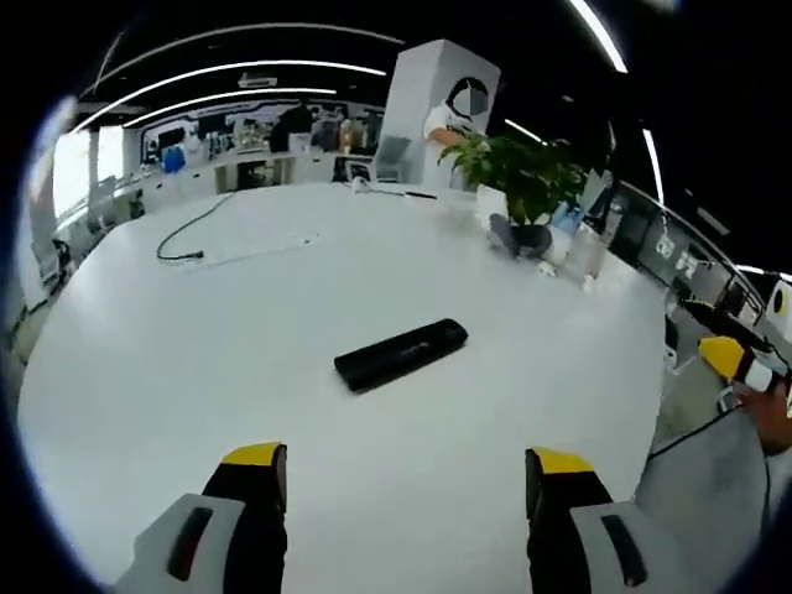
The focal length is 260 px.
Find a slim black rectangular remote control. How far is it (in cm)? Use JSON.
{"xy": [401, 354], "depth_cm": 25.0}
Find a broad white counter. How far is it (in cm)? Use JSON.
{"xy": [187, 370], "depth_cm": 18.4}
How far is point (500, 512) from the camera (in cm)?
14.9
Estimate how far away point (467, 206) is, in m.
0.94
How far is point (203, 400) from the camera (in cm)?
16.9
